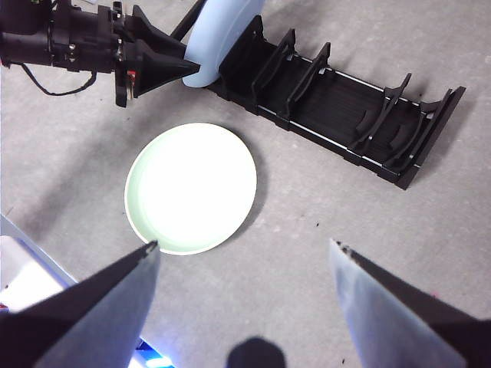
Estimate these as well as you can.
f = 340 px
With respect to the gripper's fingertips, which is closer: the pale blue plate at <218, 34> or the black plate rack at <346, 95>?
The pale blue plate.
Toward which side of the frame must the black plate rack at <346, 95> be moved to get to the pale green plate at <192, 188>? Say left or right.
Left.
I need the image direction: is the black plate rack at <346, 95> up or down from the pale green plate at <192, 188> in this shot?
Up.
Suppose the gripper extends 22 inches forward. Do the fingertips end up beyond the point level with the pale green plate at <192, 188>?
Yes.
